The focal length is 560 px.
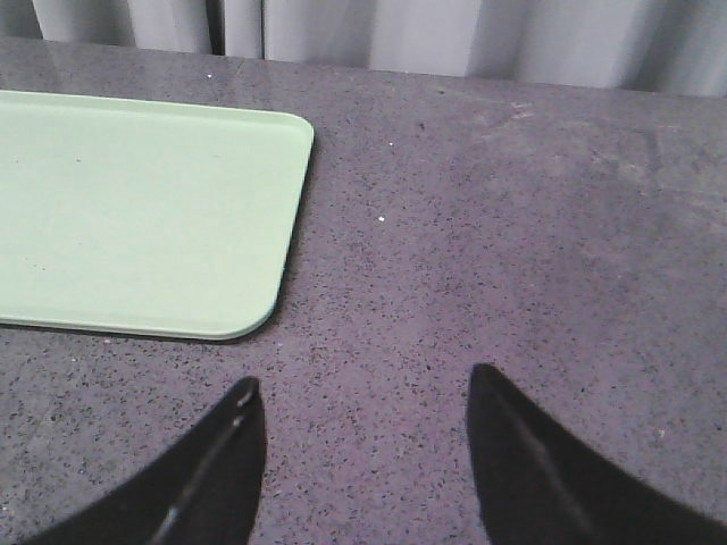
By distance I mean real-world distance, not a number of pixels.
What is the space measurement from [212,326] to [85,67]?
39.0 cm

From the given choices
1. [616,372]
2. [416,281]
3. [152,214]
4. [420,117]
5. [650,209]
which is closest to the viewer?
[616,372]

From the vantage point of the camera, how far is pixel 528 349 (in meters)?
0.356

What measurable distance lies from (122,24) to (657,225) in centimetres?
57.9

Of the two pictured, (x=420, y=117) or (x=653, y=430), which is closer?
(x=653, y=430)

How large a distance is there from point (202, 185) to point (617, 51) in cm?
45.3

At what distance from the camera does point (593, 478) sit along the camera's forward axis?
0.238 feet

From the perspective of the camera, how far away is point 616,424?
32.1 cm

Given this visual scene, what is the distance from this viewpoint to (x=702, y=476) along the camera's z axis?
30.1cm

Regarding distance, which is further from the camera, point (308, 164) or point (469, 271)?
point (308, 164)

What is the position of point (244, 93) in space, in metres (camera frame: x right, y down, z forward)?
(-0.117, -0.168, 0.569)

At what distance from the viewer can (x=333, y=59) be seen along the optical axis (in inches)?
24.95

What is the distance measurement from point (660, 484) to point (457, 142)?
32.9cm

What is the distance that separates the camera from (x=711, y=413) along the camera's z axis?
328mm

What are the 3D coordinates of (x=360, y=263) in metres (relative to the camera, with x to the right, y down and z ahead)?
(0.001, 0.003, 0.404)

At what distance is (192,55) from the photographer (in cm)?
62.2

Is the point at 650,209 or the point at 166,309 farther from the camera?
the point at 650,209

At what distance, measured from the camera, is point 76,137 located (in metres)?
0.492

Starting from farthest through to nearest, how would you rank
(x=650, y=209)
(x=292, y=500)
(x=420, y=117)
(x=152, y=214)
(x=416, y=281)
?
(x=420, y=117)
(x=650, y=209)
(x=152, y=214)
(x=416, y=281)
(x=292, y=500)

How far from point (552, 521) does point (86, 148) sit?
0.502 metres

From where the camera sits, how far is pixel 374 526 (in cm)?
27.4

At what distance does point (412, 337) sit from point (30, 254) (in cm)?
26.9

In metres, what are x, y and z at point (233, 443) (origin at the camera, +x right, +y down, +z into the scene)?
(-0.020, 0.028, 0.087)
